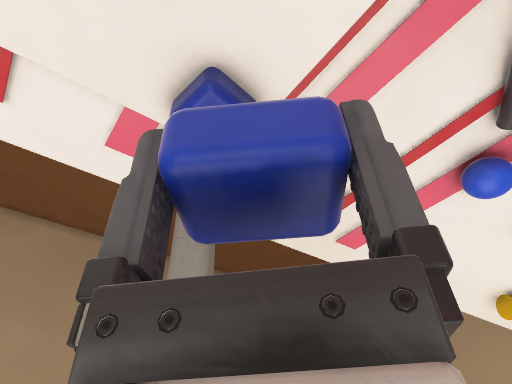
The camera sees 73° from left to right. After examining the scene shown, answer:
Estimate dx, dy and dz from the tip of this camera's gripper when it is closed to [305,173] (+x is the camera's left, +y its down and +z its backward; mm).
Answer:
(-15, 17, 26)

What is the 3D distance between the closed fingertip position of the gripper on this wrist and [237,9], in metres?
0.118

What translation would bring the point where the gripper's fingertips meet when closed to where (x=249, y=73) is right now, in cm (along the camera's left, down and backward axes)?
(0.4, -6.0, -11.1)

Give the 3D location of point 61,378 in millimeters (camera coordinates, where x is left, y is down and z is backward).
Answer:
(747, 716, -1332)

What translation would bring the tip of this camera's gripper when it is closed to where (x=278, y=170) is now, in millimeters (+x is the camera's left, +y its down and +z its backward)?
(-7, 16, 27)

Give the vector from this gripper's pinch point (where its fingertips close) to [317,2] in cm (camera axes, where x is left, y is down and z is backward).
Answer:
(-3.7, -9.0, -7.7)

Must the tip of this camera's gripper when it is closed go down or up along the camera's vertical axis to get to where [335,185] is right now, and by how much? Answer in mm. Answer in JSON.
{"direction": "down", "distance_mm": 20}

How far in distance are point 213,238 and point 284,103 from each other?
0.179 ft

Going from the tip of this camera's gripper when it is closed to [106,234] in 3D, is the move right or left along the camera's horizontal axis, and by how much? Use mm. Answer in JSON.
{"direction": "left", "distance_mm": 41}

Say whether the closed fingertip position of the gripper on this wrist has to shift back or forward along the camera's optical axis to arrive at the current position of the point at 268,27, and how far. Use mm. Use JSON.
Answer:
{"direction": "forward", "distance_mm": 87}

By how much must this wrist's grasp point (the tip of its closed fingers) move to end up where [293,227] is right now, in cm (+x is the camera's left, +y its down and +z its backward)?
(-1.4, 3.5, 0.5)

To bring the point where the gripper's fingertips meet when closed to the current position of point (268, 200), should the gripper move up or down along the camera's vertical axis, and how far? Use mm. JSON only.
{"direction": "down", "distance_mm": 25}

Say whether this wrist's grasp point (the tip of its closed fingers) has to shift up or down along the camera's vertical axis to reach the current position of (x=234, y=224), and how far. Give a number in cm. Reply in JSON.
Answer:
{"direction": "down", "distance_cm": 3.3}

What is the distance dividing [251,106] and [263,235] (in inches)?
1.83

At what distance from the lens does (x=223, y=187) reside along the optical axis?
106 millimetres

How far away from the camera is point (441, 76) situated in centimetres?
25.3

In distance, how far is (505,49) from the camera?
238mm

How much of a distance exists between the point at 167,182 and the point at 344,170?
2.13 inches

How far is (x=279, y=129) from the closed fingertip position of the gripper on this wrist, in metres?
0.028

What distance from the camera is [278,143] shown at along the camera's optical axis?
0.099 m
